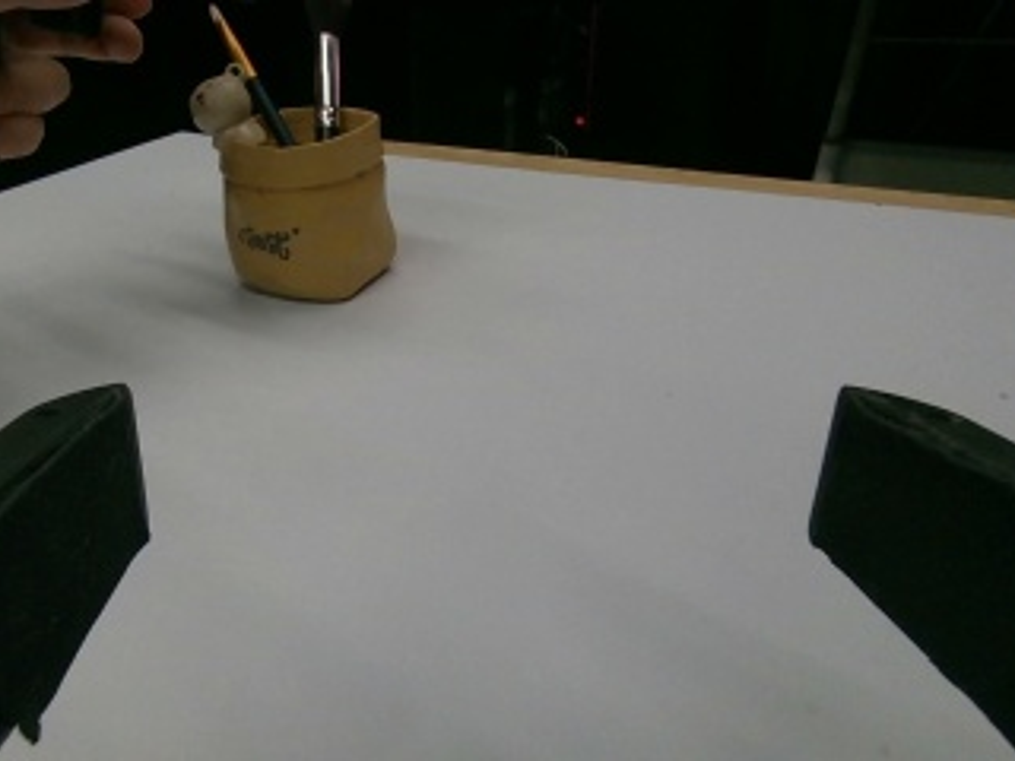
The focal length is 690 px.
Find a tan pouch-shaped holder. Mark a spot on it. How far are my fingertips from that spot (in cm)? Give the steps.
Where the fingertips would meet: pixel (468, 420), depth ≈ 11.2 cm
Tan pouch-shaped holder: pixel (309, 233), depth ≈ 31.4 cm
Forward = object depth − fingertip depth = 31.4 − 11.2 = 20.2 cm
Right of the fingertips ≈ -5.6 cm
Down from the fingertips ≈ -7.4 cm
Straight-line distance = √(forward² + right² + down²) = √(20.2² + (-5.6)² + (-7.4)²) = 22.2 cm
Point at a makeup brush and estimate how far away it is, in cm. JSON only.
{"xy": [325, 90], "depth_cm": 33.3}
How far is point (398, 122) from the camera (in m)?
1.49
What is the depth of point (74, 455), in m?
0.07
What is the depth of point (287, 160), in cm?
29.7
